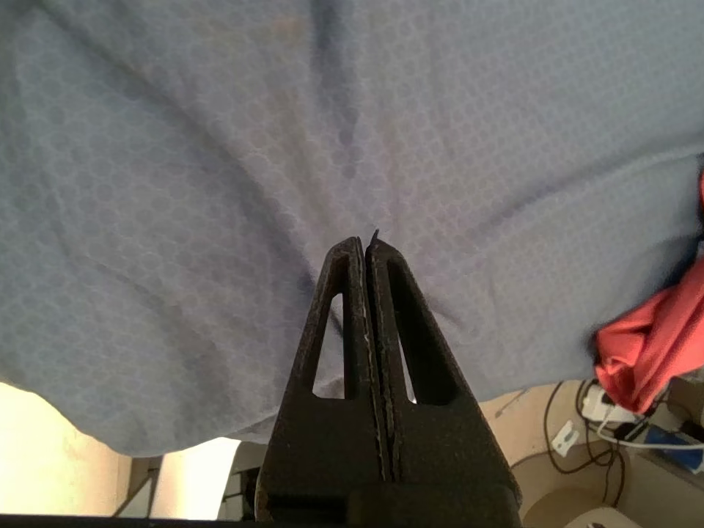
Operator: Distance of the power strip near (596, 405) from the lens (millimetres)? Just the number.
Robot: 1211
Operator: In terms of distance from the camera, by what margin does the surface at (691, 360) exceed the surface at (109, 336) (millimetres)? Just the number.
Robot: 167
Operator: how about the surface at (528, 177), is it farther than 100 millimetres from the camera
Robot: Yes.
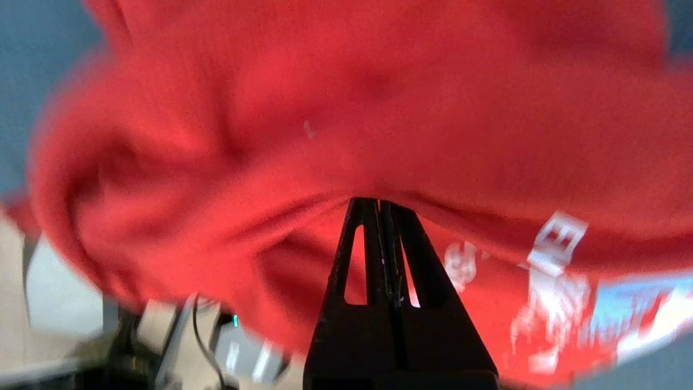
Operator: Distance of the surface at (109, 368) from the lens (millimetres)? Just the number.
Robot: 670
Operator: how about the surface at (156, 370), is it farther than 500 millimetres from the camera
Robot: Yes.
